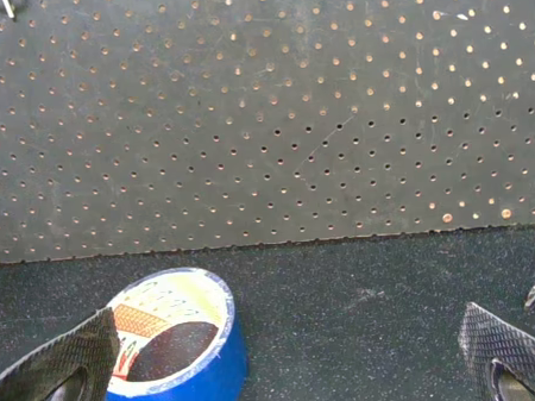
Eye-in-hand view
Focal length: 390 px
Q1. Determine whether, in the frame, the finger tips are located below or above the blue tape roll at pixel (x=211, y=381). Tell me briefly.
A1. The finger tips appear above the blue tape roll at pixel (x=211, y=381) in the frame.

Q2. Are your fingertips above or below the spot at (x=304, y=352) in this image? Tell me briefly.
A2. In the image, the fingertips are above the spot at (x=304, y=352).

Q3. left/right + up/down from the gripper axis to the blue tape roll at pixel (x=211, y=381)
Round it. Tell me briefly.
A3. You'd move 4 centimeters left and 11 centimeters down.

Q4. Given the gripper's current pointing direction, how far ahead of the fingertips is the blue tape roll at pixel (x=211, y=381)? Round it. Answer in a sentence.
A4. To be level with the blue tape roll at pixel (x=211, y=381), the gripper must still advance 6 centimeters.

